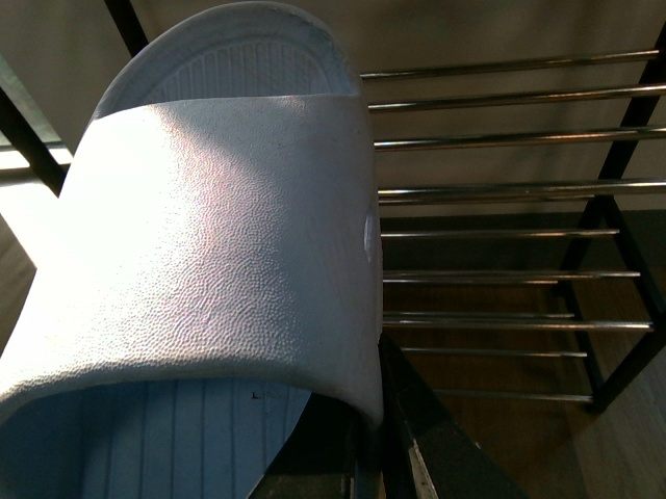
<question>hey which is further back, the spot at pixel 348,456 or the spot at pixel 588,395</question>
<answer>The spot at pixel 588,395.</answer>
<question>Is the spot at pixel 58,368 or is the spot at pixel 324,195 the farther one from the camera?</question>
<answer>The spot at pixel 324,195.</answer>
<question>Using depth, how far is the spot at pixel 419,443 from the spot at pixel 94,357? Use centimetres.</question>
<answer>Around 5.1 centimeters.</answer>
<question>Based on this photo, what's the distance between the spot at pixel 238,207 and the spot at pixel 324,195? Use centimetres.</question>
<answer>Around 1.8 centimeters.</answer>
